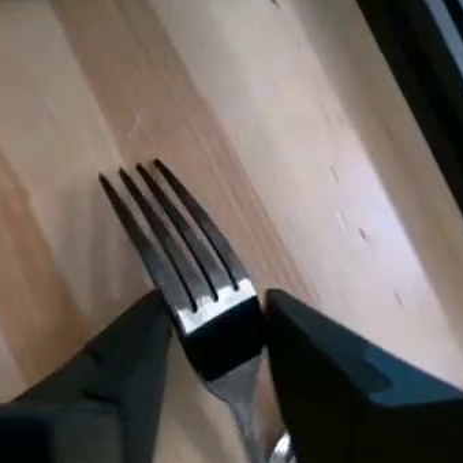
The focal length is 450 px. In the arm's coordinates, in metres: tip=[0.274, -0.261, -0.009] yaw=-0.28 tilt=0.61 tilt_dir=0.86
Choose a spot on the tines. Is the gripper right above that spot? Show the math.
Tines: at (193, 254)
Going straight down, the gripper lands at: (215, 310)
Error right in the image ≈ -0.010 m
Error up in the image ≈ 0.012 m
Image right, in the arm's axes = (cos(yaw), sin(yaw)) = (cos(-0.28), sin(-0.28)) = (0.961, -0.276)
Image up, in the arm's axes = (-sin(yaw), cos(yaw)) = (0.276, 0.961)
Move = error right * image right + error up * image up = -0.010 * (0.961, -0.276) + 0.012 * (0.276, 0.961) = (-0.006, 0.014) m
Target = tip + move = (0.274, -0.261) + (-0.006, 0.014) = (0.268, -0.247) m
Length of the move = sqrt((-0.006)^2 + 0.014^2) = 0.015 m
Lined up (within 0.02 m)? 0.015 < 0.02, so yes
